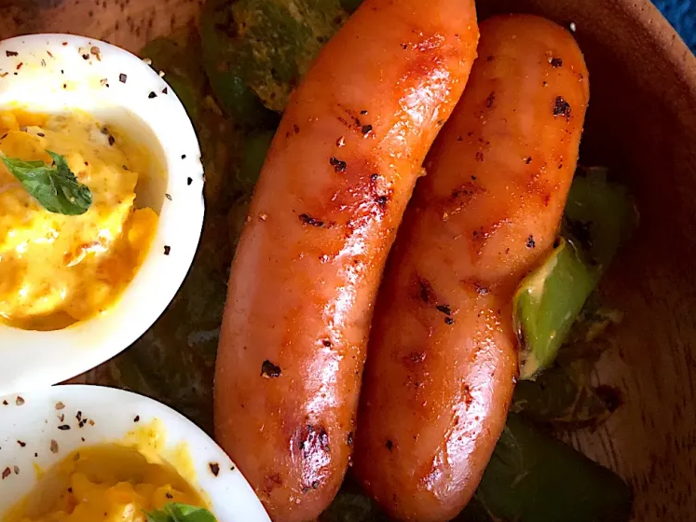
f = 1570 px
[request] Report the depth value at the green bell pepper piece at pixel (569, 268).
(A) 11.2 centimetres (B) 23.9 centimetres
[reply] B
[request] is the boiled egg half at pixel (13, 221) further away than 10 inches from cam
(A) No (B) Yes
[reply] A
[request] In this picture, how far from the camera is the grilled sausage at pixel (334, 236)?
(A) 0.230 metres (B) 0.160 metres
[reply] A
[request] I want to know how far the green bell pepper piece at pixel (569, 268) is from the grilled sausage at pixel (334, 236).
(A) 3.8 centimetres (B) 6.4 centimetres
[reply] A
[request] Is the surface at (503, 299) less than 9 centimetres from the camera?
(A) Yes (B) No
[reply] B
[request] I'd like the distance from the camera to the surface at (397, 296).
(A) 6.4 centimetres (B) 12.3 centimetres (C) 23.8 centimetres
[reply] C
